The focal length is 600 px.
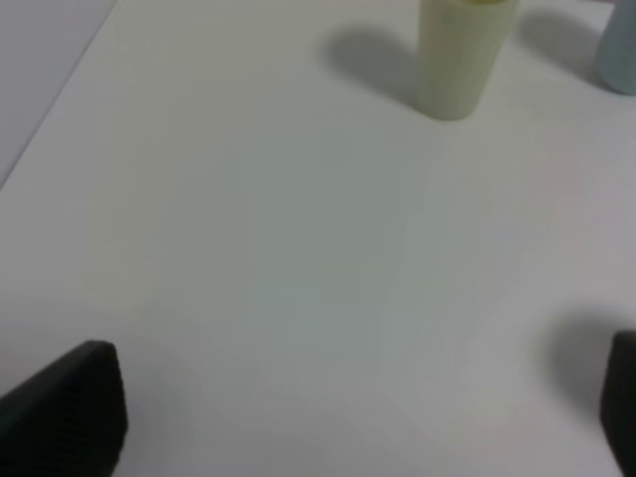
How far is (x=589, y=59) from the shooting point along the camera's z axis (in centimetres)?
59.4

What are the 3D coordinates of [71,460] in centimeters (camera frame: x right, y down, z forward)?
(-4.3, 3.7, 10.4)

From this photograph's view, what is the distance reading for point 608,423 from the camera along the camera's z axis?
122mm

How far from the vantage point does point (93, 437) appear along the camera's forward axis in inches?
4.39

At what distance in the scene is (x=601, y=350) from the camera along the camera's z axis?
39.7cm

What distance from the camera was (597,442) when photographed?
0.363 m

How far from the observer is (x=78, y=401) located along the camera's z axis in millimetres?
106

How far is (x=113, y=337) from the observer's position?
399 millimetres

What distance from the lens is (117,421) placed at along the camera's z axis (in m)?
0.123

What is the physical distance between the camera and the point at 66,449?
0.335 ft

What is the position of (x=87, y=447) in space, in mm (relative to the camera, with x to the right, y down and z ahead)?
(-42, 37, 110)
